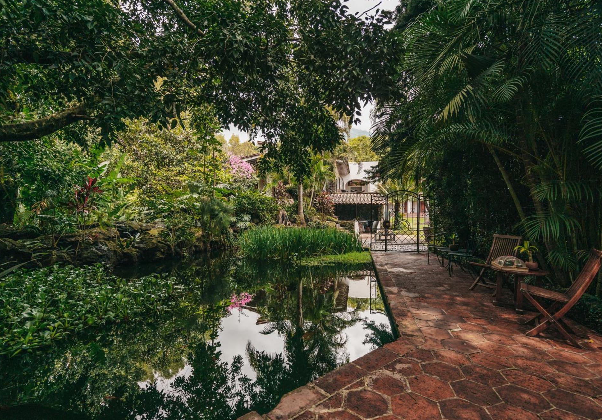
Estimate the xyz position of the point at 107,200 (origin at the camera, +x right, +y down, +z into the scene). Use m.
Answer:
(-6.42, -0.29, 9.04)

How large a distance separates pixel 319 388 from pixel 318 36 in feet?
15.3

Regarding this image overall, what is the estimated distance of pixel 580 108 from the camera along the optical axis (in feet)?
14.3

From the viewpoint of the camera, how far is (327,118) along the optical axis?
5047 mm

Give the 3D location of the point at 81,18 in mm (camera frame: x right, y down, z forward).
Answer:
(-2568, -2247, 3219)

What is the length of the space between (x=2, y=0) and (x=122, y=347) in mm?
4127

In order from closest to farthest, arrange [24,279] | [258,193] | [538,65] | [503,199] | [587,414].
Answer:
[587,414] < [538,65] < [24,279] < [503,199] < [258,193]

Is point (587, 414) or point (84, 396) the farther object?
point (84, 396)

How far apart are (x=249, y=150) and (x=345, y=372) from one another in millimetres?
45965

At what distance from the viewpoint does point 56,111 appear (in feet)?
20.3

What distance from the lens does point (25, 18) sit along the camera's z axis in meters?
3.25

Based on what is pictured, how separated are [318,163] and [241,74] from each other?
13731 millimetres

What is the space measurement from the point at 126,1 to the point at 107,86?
2.67 meters

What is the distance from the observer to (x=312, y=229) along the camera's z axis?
11158mm

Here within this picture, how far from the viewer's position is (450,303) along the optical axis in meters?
4.99

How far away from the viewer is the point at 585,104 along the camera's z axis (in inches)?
166

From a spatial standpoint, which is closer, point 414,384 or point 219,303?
point 414,384

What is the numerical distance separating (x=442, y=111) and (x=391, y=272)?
171 inches

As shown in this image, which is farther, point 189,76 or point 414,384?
point 189,76

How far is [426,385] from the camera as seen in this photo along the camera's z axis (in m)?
2.61

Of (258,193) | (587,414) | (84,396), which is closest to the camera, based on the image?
(587,414)

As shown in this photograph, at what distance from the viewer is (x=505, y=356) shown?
124 inches

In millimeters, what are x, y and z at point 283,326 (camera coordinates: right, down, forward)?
(-311, 2056, 4741)
